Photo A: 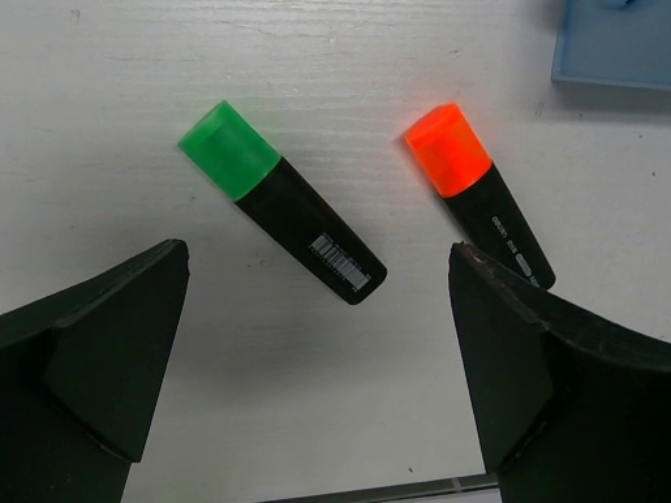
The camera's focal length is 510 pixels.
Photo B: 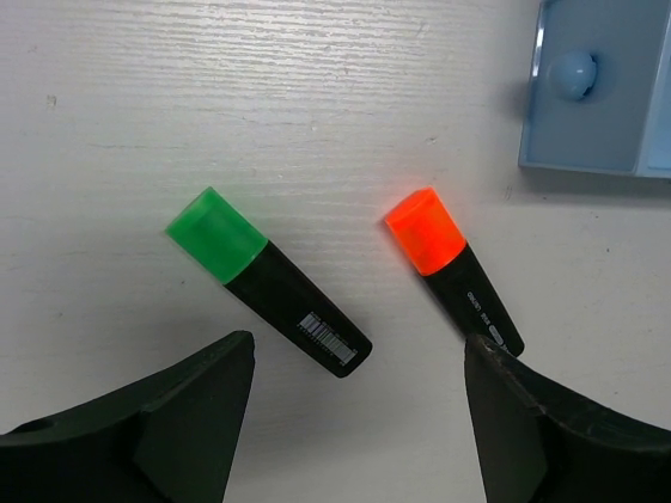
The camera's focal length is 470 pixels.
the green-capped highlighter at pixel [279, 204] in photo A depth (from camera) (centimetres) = 21
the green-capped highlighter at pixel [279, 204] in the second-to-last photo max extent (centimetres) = 10
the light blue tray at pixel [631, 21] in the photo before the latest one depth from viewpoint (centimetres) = 18
